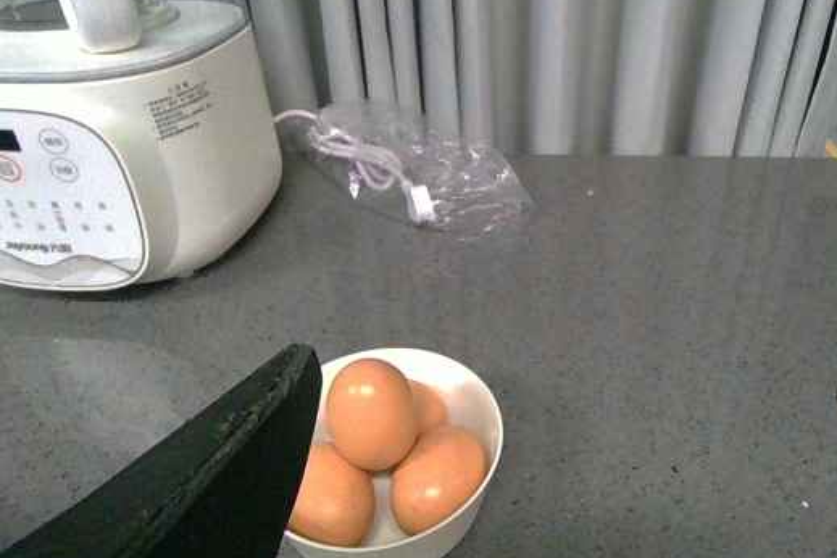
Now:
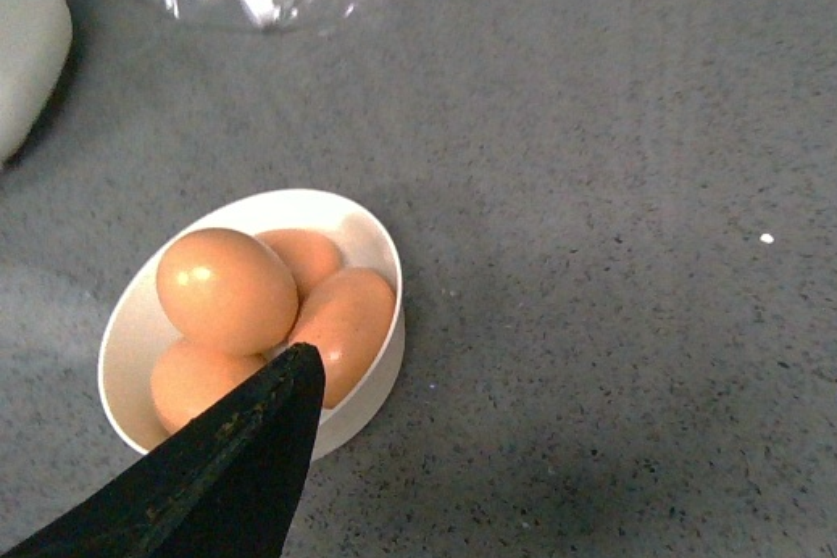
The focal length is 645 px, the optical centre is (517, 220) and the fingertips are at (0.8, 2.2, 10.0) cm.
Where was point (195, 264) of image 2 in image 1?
[363, 382]
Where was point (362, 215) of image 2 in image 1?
[477, 385]
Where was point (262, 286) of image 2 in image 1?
[398, 417]
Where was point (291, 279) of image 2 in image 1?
[416, 419]
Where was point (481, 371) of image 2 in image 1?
[538, 548]
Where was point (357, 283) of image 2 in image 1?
[462, 439]
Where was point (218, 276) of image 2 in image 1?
[374, 398]
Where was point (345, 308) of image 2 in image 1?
[450, 456]
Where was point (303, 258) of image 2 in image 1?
[425, 406]
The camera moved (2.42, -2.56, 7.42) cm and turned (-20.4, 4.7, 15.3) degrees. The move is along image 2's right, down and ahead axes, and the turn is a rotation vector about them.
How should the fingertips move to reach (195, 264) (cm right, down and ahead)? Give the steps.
Match in image 1: (363, 382)
Lens distortion: small
Without the rotation = (363, 382) rotated by (20.4, -4.7, -15.3) degrees = (330, 194)
Shift in x = 330 − 195 = 135 px
Pixels from centre = 330 − 517 = -187 px
Depth = (focal length × move right − pixels from centre × move ahead) ÷ shift = (645 × 2.42 − (-187) × 7.42) ÷ 135 = (1560.9 − (-1387.54)) ÷ 135 = 2948.44 ÷ 135 = 21.8 cm
Right of the camera = (x − centre x) × depth ÷ focal length = (195 − 517) × 21.8 ÷ 645 = -10.9 cm
Down from the camera = (y − centre y) × depth ÷ focal length = (264 − 220) × 21.8 ÷ 645 = 1.5 cm
Offset = (right, down, depth) − fingertips = (-10.9, 1.5, 21.8) − (0.8, 2.2, 10.0) = (-11.7, -0.7, 11.8) cm
Would the fingertips close on that exact spot? no
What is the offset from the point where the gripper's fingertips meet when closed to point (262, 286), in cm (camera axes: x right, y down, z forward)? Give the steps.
Match in image 1: (398, 417)
Lens distortion: small
Without the rotation = (398, 417) rotated by (20.4, -4.7, -15.3) degrees = (375, 215)
Shift in x = 375 − 262 = 113 px
Pixels from centre = 375 − 517 = -142 px
Depth = (focal length × move right − pixels from centre × move ahead) ÷ shift = (645 × 2.42 − (-142) × 7.42) ÷ 113 = (1560.9 − (-1053.64)) ÷ 113 = 2614.54 ÷ 113 = 23.1 cm
Right of the camera = (x − centre x) × depth ÷ focal length = (262 − 517) × 23.1 ÷ 645 = -9.1 cm
Down from the camera = (y − centre y) × depth ÷ focal length = (286 − 220) × 23.1 ÷ 645 = 2.4 cm
Offset = (right, down, depth) − fingertips = (-9.1, 2.4, 23.1) − (0.8, 2.2, 10.0) = (-9.9, 0.2, 13.1) cm
Would the fingertips close on that exact spot? no
